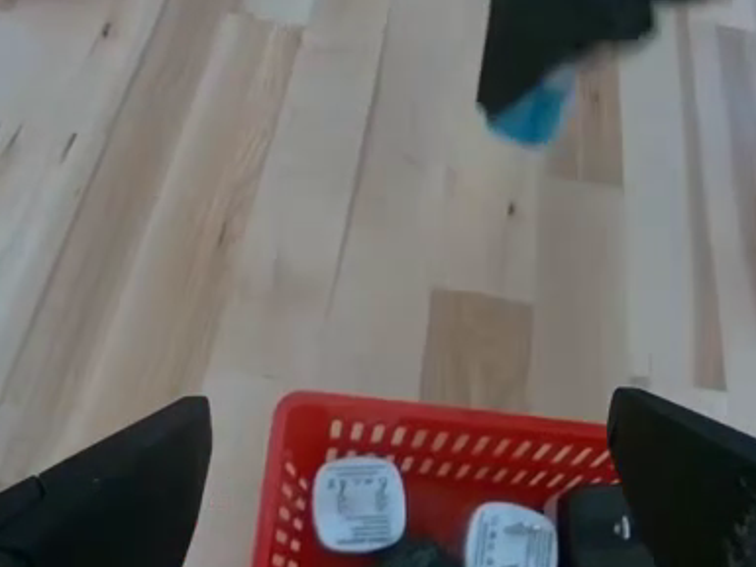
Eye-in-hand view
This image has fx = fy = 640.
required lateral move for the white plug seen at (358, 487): Left.
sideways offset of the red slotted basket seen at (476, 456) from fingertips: Right by 3.0 centimeters.
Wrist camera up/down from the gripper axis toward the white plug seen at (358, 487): Down.
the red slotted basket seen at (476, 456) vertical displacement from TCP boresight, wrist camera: Down by 6.9 centimeters.
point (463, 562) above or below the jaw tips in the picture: Below.
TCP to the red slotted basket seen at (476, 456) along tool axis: 9.2 centimeters.
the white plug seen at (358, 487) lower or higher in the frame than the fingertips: Lower.
